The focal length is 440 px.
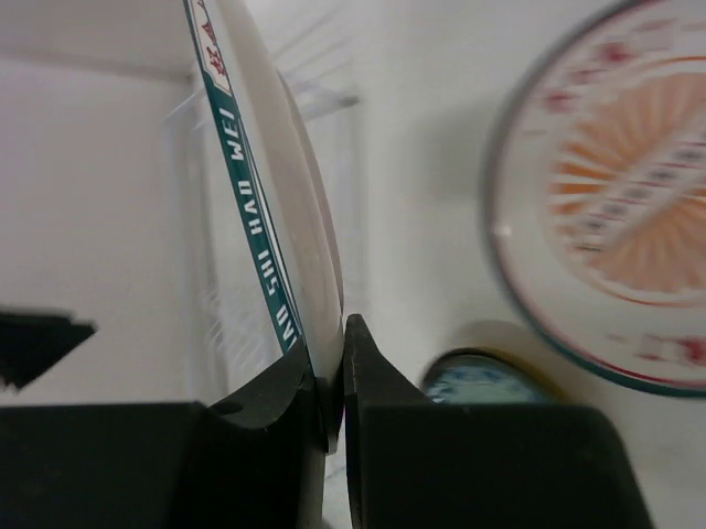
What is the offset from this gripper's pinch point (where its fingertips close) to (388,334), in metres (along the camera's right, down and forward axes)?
(0.036, 0.042, 0.253)

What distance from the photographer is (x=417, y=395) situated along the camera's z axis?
0.079 m

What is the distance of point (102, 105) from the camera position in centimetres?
78.2

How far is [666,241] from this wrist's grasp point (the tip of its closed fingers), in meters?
0.160

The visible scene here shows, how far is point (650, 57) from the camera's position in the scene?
0.634ft

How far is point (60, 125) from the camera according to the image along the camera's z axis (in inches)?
29.37

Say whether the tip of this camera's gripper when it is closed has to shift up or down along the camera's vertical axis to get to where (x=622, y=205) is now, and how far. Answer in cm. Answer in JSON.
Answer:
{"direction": "up", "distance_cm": 5.0}

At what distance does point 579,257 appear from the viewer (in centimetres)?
23.4

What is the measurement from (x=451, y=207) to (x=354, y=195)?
0.127 metres

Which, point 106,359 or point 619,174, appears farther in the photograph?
point 106,359

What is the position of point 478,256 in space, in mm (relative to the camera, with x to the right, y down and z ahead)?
(86, -8, 306)

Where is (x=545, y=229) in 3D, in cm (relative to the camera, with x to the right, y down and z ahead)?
(10.9, -2.2, 24.8)

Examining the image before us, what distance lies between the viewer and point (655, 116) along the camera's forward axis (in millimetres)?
196

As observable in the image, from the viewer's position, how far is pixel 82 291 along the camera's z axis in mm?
768

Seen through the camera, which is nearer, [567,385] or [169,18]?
[567,385]

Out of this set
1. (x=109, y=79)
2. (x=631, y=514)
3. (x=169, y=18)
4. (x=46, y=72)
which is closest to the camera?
(x=631, y=514)

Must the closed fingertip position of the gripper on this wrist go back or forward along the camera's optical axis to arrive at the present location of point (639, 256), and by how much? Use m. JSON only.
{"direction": "forward", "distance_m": 0.060}

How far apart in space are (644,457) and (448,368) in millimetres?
124

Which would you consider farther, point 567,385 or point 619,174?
point 567,385

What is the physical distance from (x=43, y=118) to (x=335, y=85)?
599 mm

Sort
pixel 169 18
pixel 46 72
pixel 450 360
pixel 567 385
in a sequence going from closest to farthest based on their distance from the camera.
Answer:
1. pixel 567 385
2. pixel 450 360
3. pixel 169 18
4. pixel 46 72

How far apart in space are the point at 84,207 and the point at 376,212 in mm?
627

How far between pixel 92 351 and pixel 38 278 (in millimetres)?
155

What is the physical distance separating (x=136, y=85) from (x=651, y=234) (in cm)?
88.8

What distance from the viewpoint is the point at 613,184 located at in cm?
21.5

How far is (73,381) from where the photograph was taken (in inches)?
30.04

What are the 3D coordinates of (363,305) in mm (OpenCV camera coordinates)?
(8, 38, 432)
